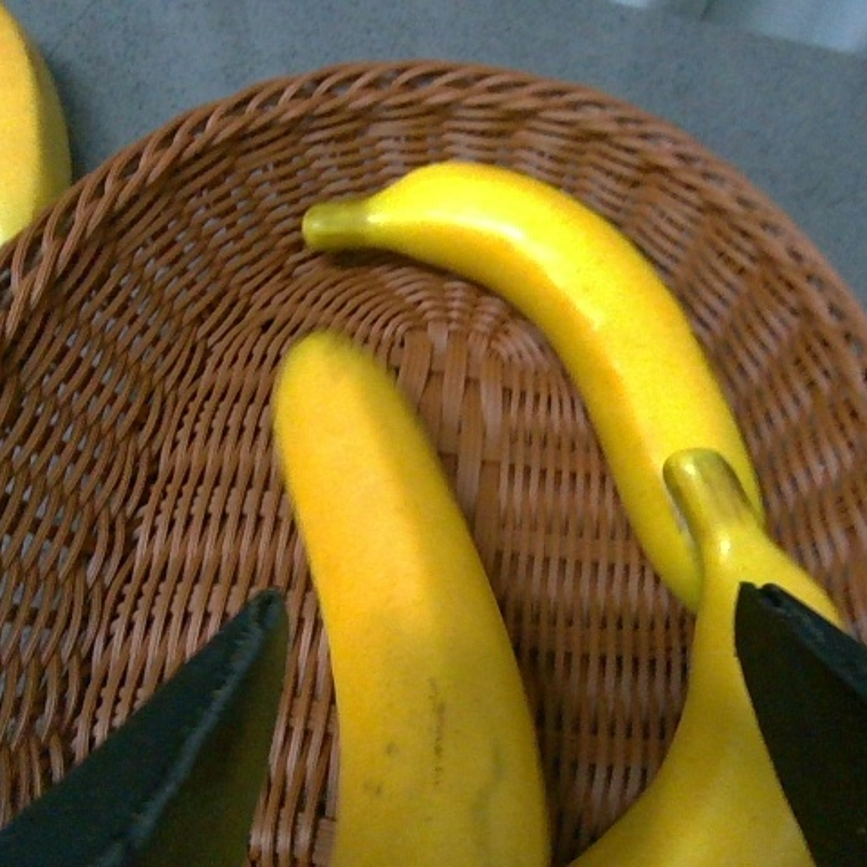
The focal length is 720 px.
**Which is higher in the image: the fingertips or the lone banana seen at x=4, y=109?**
the lone banana seen at x=4, y=109

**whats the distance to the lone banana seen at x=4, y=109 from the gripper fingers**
27.4 centimeters

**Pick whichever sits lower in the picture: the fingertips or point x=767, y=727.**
point x=767, y=727

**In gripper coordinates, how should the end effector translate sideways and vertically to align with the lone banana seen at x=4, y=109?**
16.6 centimeters to the left; 4.5 centimeters up

